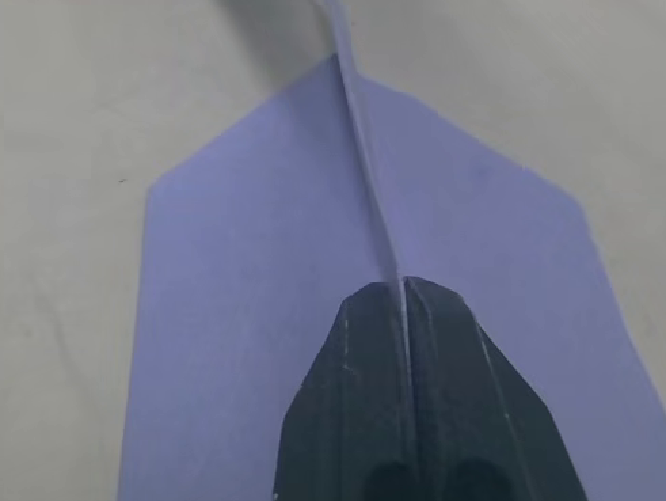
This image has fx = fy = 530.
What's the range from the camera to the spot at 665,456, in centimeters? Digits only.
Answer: 10.2
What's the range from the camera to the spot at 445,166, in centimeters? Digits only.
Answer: 12.8
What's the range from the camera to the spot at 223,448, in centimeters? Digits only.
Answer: 9.2
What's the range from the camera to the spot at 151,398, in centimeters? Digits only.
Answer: 9.7
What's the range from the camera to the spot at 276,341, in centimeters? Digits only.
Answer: 10.2
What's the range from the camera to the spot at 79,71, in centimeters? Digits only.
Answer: 14.7
